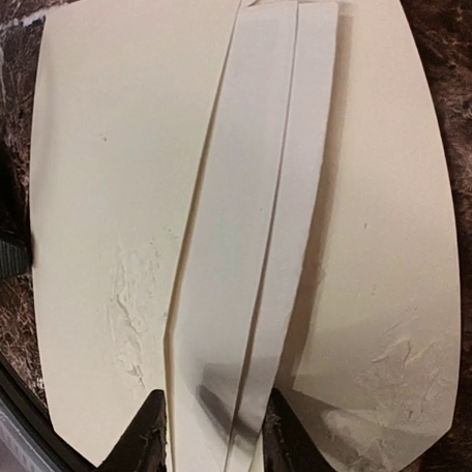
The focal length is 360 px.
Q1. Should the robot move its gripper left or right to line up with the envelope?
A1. left

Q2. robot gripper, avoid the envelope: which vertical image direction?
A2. down

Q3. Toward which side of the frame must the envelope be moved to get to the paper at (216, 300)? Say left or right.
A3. right

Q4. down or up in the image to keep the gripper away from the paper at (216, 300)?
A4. down

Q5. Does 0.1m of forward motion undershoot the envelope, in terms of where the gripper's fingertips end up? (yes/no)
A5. no

